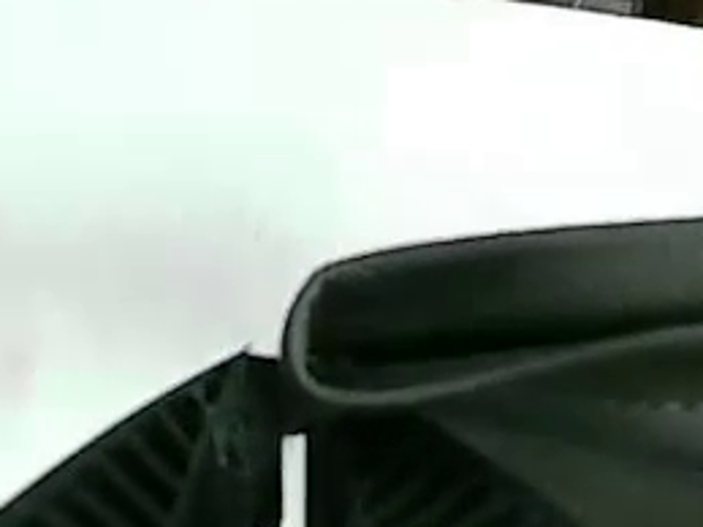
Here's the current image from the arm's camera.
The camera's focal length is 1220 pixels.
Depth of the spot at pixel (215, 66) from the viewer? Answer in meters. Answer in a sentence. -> Along the camera's viewing axis, the spot at pixel (215, 66) is 0.403 meters out.
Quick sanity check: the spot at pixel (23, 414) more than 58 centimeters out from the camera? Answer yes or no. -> no
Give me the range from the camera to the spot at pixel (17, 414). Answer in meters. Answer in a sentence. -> The z-distance from the camera to the spot at pixel (17, 414) is 0.351 meters.
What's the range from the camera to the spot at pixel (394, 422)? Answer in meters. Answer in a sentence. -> From the lens, the spot at pixel (394, 422) is about 0.124 meters away.
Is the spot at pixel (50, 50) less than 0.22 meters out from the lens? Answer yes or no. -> no
